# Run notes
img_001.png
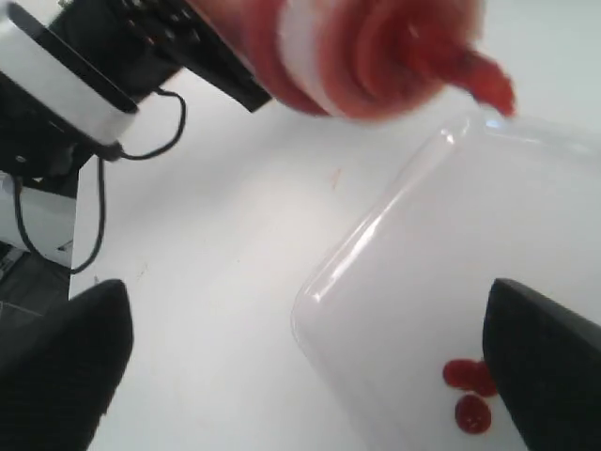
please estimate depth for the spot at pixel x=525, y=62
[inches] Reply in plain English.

Close to 12.5 inches.

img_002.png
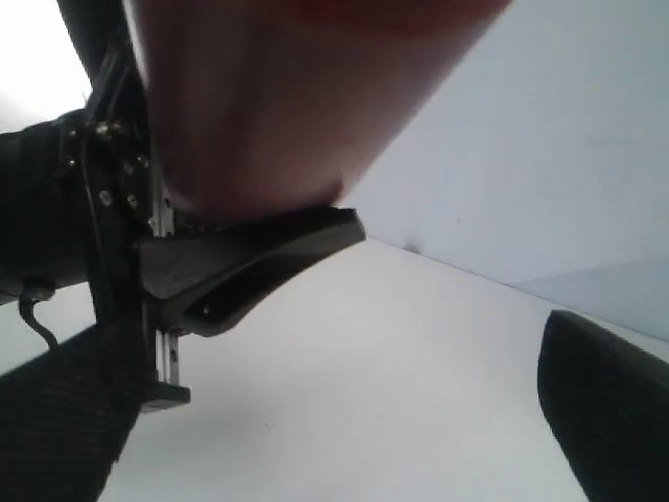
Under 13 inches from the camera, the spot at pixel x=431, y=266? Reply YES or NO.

NO

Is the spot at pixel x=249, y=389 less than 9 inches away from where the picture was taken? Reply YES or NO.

NO

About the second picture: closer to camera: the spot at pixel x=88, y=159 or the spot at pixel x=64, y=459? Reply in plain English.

The nearer one is the spot at pixel x=64, y=459.

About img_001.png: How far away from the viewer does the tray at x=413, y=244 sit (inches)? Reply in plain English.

11.6 inches, roughly.

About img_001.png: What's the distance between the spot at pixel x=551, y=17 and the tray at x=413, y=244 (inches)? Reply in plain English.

I'd say 7.6 inches.

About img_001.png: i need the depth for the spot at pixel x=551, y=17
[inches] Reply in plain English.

About 12.9 inches.

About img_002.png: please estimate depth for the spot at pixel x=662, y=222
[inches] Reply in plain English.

It's roughly 14.6 inches from the lens.

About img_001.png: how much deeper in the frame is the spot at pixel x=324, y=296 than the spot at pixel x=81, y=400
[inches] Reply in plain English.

9.5 inches, approximately.

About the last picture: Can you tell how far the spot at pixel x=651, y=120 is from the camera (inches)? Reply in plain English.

Depth: 13.7 inches.

